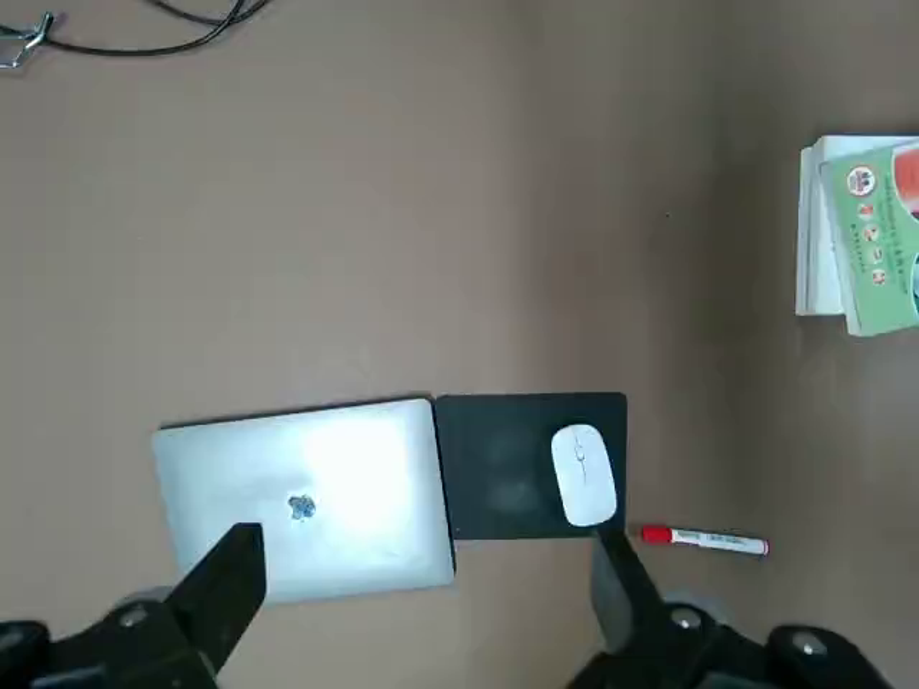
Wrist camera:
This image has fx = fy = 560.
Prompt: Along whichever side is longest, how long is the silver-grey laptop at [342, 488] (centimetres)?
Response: Probably 30.5 cm.

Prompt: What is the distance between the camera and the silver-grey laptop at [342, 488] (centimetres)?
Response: It's about 60.2 cm away.

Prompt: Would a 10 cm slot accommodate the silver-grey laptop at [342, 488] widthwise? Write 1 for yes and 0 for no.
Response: 0

